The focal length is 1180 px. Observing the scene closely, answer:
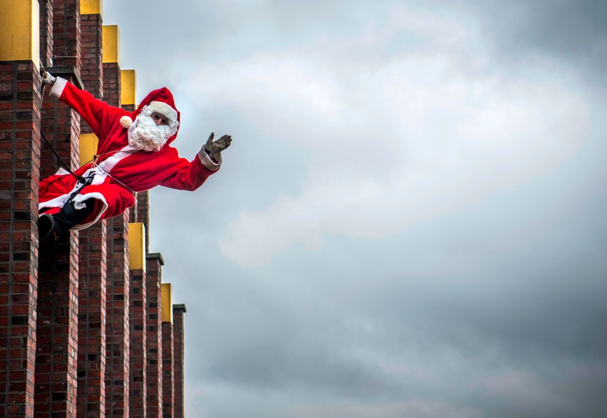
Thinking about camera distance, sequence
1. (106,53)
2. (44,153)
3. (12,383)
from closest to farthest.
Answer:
(12,383) → (44,153) → (106,53)

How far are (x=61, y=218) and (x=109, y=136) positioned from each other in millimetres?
1104

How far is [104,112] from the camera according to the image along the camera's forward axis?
11188 mm

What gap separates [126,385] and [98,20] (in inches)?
188

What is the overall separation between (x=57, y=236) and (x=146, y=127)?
1.30m

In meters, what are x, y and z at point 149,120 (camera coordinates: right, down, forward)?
(-1.44, -0.83, 11.01)

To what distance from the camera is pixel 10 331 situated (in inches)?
383

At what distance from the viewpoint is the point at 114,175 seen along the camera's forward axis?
1082 cm

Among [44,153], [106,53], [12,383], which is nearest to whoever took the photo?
[12,383]

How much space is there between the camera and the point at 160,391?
1773 centimetres

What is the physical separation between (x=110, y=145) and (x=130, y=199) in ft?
1.83

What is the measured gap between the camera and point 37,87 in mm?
10406

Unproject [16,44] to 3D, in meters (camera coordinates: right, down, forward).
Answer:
(-2.50, -1.44, 10.28)

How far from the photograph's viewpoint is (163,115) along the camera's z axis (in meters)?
11.1

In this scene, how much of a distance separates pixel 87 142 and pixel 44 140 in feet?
4.21

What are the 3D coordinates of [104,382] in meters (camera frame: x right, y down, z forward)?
(-2.27, 1.98, 13.41)

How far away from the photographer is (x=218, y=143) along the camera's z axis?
10.8m

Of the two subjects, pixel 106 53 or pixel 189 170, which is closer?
pixel 189 170

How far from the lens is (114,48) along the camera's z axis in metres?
16.7

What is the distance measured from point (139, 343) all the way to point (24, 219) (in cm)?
708

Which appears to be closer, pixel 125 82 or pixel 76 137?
pixel 76 137

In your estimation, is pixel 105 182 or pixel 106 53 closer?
pixel 105 182

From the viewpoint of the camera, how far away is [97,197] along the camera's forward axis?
1041 centimetres
